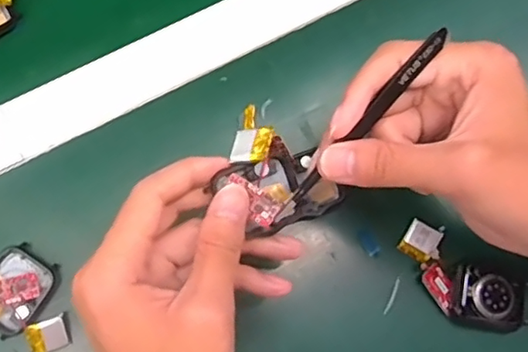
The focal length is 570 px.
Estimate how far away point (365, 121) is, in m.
0.265
